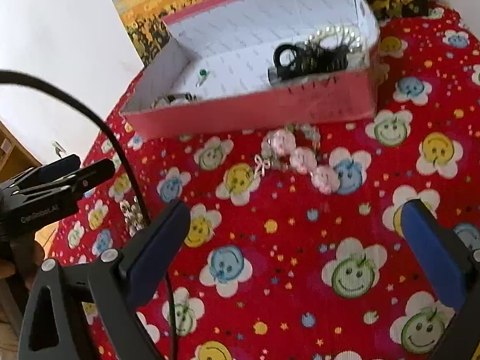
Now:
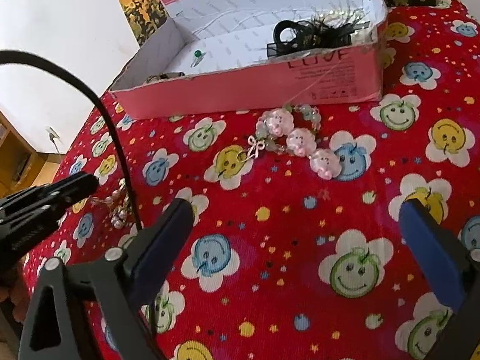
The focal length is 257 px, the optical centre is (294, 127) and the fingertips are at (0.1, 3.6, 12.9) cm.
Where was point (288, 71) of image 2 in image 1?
[289, 96]
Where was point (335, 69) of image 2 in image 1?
[332, 91]
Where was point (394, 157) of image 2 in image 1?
[387, 171]
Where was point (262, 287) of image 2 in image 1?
[273, 290]
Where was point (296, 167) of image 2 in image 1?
[299, 183]
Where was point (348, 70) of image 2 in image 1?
[343, 92]
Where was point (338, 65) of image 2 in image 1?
[334, 88]
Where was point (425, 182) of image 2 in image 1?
[416, 193]
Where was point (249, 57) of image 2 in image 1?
[251, 76]
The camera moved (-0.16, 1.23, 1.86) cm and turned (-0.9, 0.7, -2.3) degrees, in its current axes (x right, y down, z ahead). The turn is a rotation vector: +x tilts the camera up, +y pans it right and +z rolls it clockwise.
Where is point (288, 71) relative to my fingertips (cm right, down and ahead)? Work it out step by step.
Same point in image 1: (289, 96)
Lens distortion: small
Corrected for the turn = (289, 96) rotated by (0.9, -0.7, 2.3) degrees = (287, 92)
Parallax in y = 92 − 71 = 21 px
Pixels from centre = 92 − 127 = -35 px
Depth = (focal length × move down − pixels from centre × move ahead) ÷ parallax = (257 × 1.23 − (-35) × 1.86) ÷ 21 = (316.11 − (-65.1)) ÷ 21 = 381.21 ÷ 21 = 18.2 cm
Right of the camera = (x − centre x) × depth ÷ focal length = (288 − 294) × 18.2 ÷ 257 = -0.4 cm
Down from the camera = (y − centre y) × depth ÷ focal length = (71 − 127) × 18.2 ÷ 257 = -4.0 cm
Offset = (right, down, depth) − fingertips = (-0.4, -4.0, 18.2) − (0.1, 3.6, 12.9) = (-0.5, -7.6, 5.3) cm
Between the fingers? no
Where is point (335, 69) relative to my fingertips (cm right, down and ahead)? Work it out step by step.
Same point in image 1: (332, 91)
Lens distortion: too large to triangulate
Estimated depth ≈ 17.8 cm
Right of the camera = (x − centre x) × depth ÷ focal length = (335 − 294) × 17.8 ÷ 257 = 2.8 cm
Down from the camera = (y − centre y) × depth ÷ focal length = (69 − 127) × 17.8 ÷ 257 = -4.0 cm
Offset = (right, down, depth) − fingertips = (2.8, -4.0, 17.8) − (0.1, 3.6, 12.9) = (2.7, -7.6, 4.9) cm
Between the fingers? no
